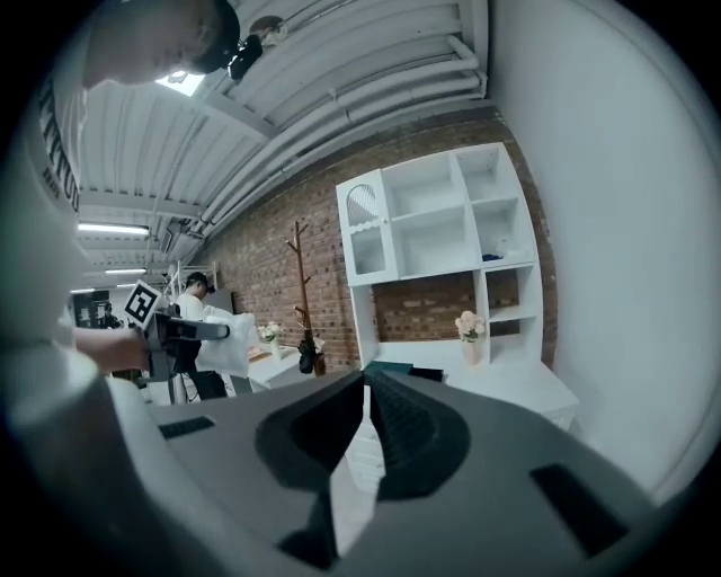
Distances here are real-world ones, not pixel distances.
pixel (416,242) distance from pixel (326,225): 0.80 m
pixel (367,136) z distance from camera: 1.22 m
sensor-to-pixel (326,225) distance: 1.41 m
pixel (500,369) distance from viewpoint: 0.67 m
sensor-to-pixel (330,230) distance: 1.39 m
range to pixel (416,242): 1.05 m
